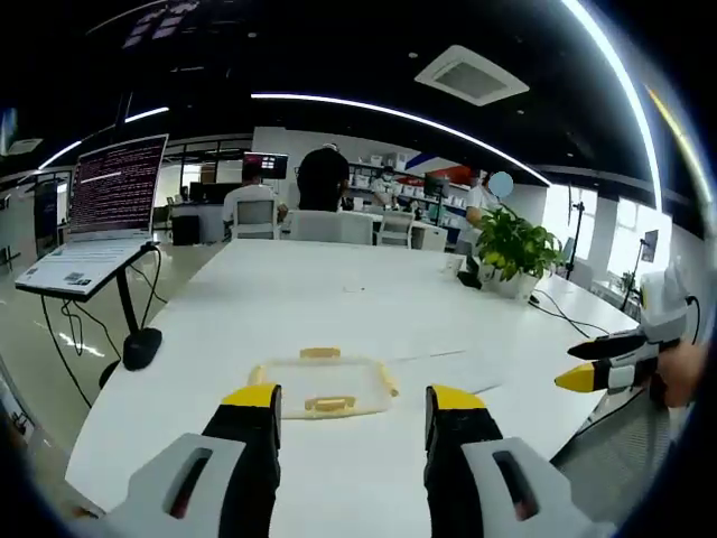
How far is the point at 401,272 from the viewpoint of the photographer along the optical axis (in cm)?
86.0

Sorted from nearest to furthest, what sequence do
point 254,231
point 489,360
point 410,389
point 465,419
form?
point 465,419
point 410,389
point 489,360
point 254,231

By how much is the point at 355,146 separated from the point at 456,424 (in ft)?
20.300

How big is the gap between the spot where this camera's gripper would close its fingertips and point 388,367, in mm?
262

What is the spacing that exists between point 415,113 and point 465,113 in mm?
962

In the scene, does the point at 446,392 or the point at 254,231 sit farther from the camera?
the point at 254,231

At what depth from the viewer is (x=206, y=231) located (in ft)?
12.735

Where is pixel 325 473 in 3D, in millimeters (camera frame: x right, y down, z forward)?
(-29, 199, 178)

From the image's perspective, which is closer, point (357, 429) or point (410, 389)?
point (357, 429)

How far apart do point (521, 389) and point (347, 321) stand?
37.3 cm

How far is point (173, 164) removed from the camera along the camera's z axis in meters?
4.120

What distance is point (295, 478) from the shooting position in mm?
167

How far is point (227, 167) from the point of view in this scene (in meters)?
4.729

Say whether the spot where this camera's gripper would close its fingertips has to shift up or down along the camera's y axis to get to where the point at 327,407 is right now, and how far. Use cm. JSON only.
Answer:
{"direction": "down", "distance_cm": 10.0}

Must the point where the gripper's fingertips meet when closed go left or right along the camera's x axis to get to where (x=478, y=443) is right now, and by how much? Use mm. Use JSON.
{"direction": "right", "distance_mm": 44}

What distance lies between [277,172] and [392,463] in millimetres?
3472

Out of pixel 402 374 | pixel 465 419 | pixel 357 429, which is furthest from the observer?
pixel 402 374

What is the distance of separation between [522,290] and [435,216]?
13.098ft

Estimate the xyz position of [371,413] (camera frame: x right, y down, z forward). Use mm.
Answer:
(23, 173, 267)

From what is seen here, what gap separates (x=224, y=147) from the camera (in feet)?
15.167

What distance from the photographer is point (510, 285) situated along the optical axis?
0.736 metres

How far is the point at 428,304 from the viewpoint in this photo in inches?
24.31

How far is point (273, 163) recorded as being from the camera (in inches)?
115.84

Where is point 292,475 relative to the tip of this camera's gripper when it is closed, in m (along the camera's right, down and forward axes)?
(-0.058, 0.147, 0.045)

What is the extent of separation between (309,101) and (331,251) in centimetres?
435.0

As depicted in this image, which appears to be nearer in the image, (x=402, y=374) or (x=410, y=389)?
(x=410, y=389)

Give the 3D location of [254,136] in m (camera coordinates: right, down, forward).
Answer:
(-2.390, -3.415, 4.638)
